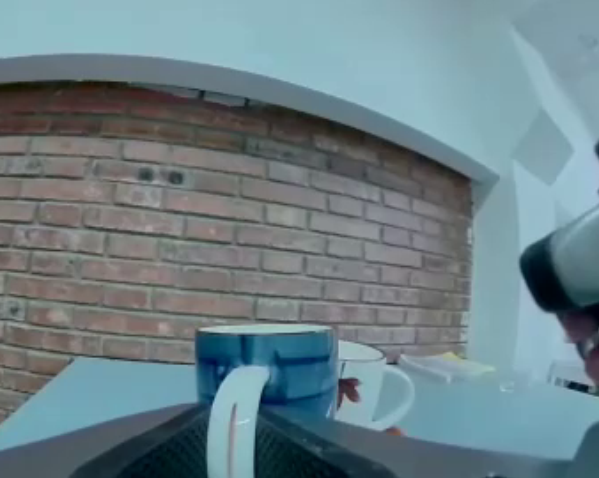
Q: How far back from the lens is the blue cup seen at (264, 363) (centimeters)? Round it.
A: Its depth is about 11 cm.
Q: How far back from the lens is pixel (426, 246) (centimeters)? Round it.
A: Its depth is about 88 cm.
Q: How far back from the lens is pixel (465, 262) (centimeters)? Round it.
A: Its depth is about 97 cm.
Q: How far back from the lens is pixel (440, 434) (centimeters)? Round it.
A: Its depth is about 36 cm.
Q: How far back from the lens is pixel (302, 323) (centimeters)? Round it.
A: Its depth is about 66 cm.
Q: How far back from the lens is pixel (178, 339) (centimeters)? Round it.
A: Its depth is about 52 cm.
